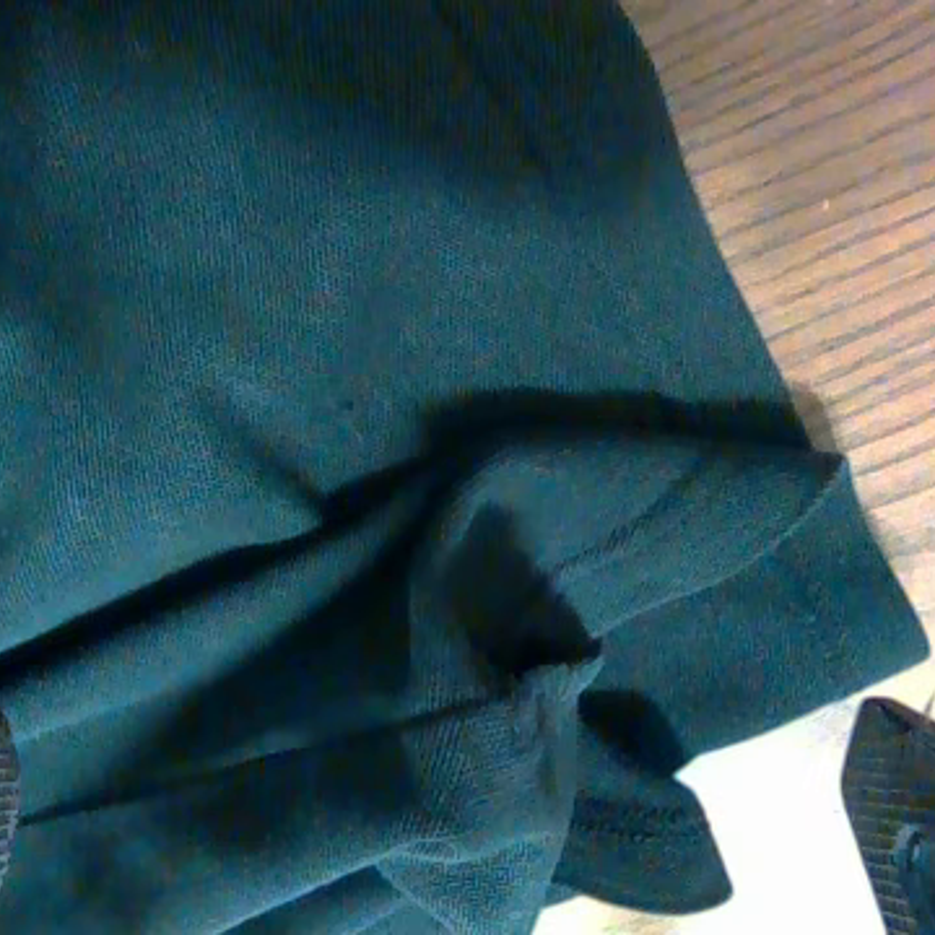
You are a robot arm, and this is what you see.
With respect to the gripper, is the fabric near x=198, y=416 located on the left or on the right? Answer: left
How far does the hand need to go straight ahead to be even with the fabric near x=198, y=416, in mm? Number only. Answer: 55
